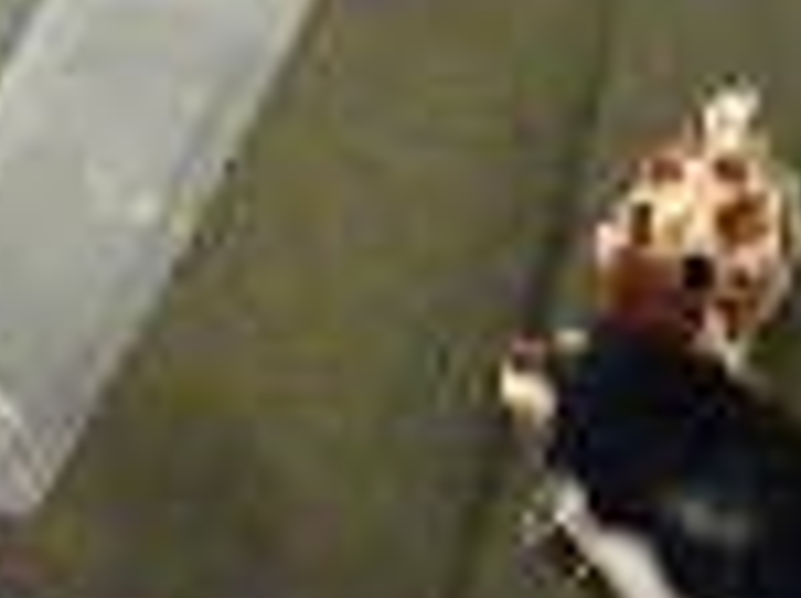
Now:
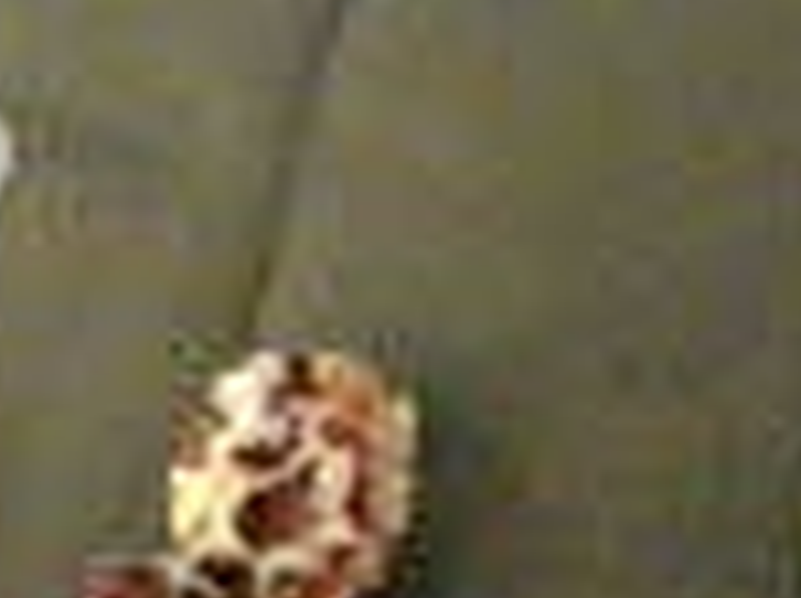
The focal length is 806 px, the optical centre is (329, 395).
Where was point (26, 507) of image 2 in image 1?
[349, 303]
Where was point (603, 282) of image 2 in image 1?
out of view
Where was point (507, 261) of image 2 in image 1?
out of view
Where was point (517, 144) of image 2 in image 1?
out of view
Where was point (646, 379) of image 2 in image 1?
out of view
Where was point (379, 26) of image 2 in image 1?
out of view
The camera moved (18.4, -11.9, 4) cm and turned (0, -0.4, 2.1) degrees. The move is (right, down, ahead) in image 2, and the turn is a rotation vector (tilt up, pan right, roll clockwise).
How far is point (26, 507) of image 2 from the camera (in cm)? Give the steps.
In image 1: (349, 303)
Lens distortion: too large to triangulate
Estimated depth ≈ 43.8 cm
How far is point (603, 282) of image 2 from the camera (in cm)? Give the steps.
In image 1: out of view, so can't triangulate
Estimated depth ≈ 31.0 cm
